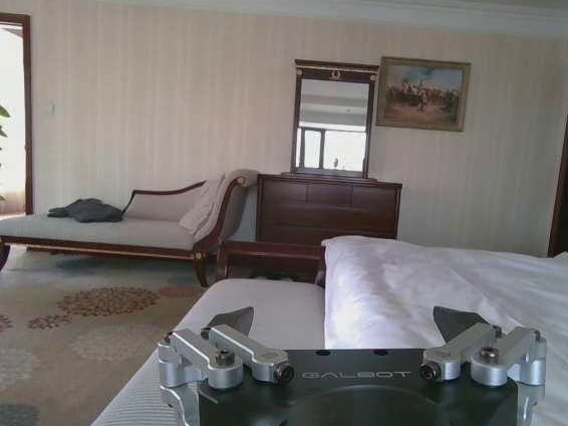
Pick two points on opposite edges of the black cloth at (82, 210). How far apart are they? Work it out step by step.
Actual size ~ 56.5 cm
Opposite edges: (49, 211), (118, 209)
Size in pixels = sqrt((118 - 49)**2 + (211 - 209)**2) = 69 px
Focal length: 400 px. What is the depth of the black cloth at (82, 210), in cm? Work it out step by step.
Distance from the camera = focal length * actual size / size in pixels = 400 * 56.5 / 69 = 327.5 cm
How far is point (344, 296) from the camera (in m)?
1.078
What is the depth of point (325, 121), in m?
3.465
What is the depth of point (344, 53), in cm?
344.8
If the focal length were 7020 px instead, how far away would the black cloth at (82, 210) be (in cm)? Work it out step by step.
Distance from the camera = focal length * actual size / size in pixels = 7020 * 56.5 / 69 = 5748.3 cm
